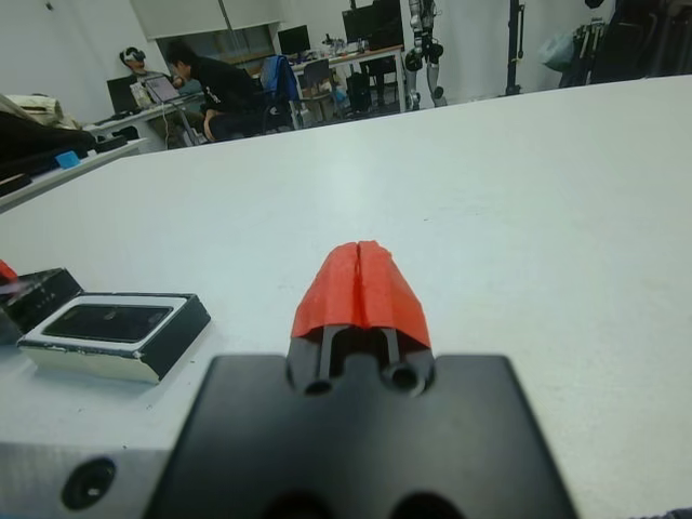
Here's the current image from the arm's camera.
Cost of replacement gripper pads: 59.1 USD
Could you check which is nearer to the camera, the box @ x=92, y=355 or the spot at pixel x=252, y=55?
The box @ x=92, y=355
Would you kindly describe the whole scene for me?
A gripper with red-orange tips reaches over a broad white tabletop, with a small box showing a picture of a dark device on the left. In the background is a room with desks, monitors and chairs, where people are sitting near a laptop. A robotic-looking figure and some stands are visible towards the back as well.
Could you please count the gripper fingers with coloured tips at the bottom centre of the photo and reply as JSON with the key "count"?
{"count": 2}
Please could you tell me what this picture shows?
The picture shows a gripper over a mostly empty white table in a room that looks like a lab or office.
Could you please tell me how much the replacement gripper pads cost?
The replacement gripper pads cost 59.1 USD.
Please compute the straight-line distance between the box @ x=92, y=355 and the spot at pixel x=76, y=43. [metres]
3.28 m
